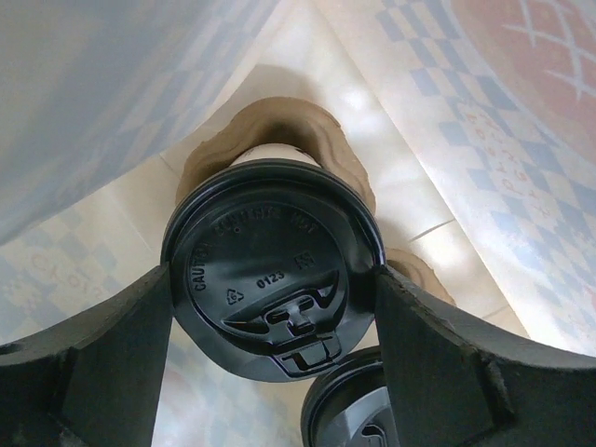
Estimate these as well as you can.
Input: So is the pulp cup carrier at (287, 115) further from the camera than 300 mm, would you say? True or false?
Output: False.
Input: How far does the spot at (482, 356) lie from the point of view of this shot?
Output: 7 cm.
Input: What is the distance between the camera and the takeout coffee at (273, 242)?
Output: 14 cm.
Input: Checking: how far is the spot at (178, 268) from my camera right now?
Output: 14 cm.
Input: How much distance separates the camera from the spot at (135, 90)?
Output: 25 cm.
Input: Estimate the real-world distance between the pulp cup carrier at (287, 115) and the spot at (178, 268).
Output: 14 cm.
